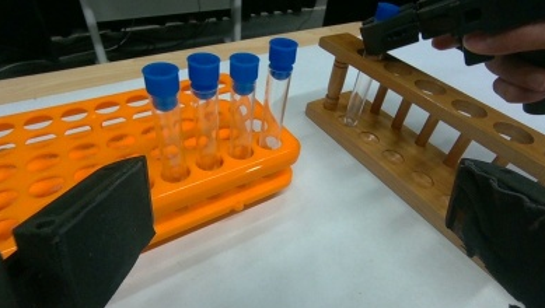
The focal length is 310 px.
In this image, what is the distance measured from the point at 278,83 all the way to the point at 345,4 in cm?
143.1

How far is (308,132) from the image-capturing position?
309mm

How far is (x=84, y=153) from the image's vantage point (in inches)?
7.72

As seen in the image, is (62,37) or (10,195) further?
(62,37)

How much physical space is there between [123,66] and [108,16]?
1.329 metres

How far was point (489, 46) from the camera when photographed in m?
0.193

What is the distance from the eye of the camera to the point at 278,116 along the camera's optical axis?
198 mm

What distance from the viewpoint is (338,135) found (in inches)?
11.64

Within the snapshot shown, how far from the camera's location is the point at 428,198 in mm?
235

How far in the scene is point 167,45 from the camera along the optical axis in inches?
73.77

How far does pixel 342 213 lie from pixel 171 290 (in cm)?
13.2

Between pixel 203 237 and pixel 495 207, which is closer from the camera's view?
pixel 495 207

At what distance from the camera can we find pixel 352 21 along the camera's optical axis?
4.648ft

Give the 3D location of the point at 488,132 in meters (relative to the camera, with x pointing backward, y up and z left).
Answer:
(-0.183, 0.013, -0.130)

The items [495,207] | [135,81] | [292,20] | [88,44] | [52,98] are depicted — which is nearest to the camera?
[495,207]

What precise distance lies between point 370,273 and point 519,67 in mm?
171

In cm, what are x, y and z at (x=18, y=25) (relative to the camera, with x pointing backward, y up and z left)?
(-130.8, 55.5, 109.9)

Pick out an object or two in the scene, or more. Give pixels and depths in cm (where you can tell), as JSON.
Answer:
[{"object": "orange rack", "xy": [58, 150], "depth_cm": 19.2}, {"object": "wooden rack", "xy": [429, 139]}]
